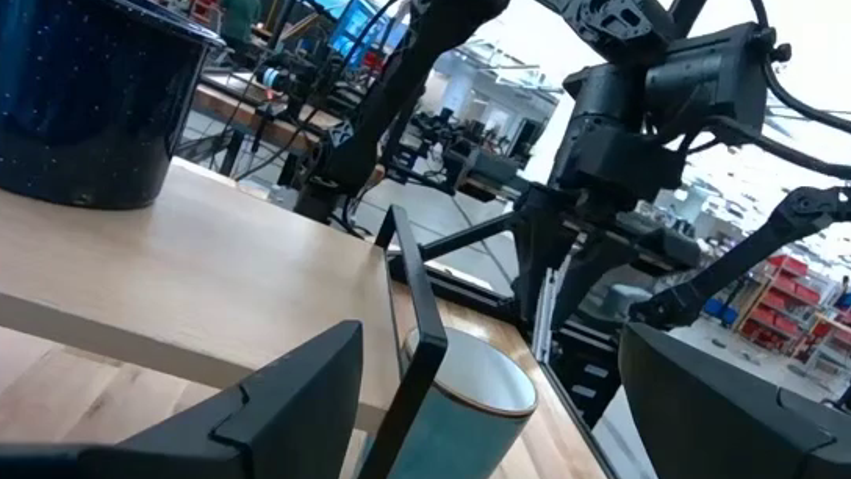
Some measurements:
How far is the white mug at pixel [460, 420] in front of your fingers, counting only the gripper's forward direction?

Roughly 14.7 centimeters.

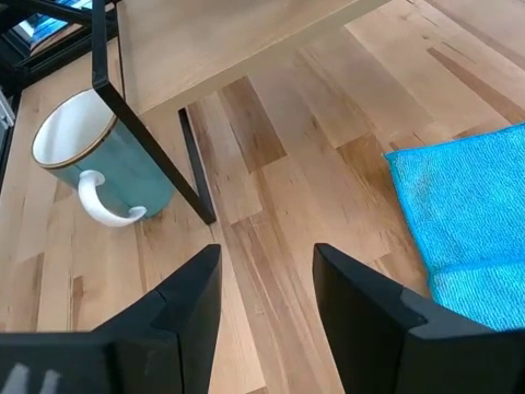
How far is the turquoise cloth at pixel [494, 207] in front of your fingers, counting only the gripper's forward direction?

Roughly 14.7 centimeters.

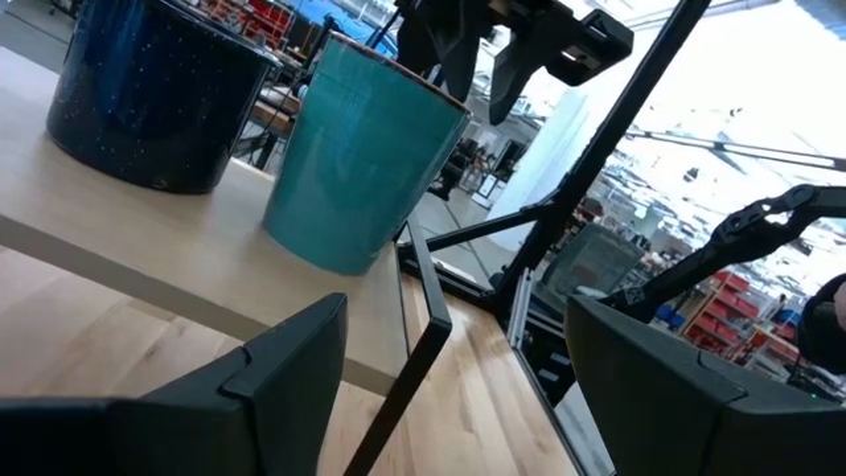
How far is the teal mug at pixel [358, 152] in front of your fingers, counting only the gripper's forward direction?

Roughly 13.5 centimeters.

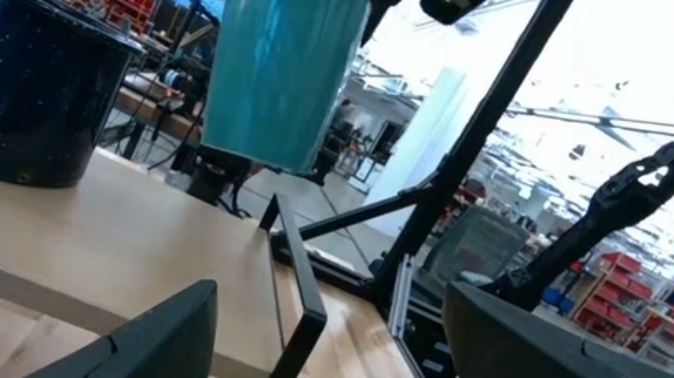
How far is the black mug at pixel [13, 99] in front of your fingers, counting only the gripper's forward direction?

Roughly 12.3 centimeters.

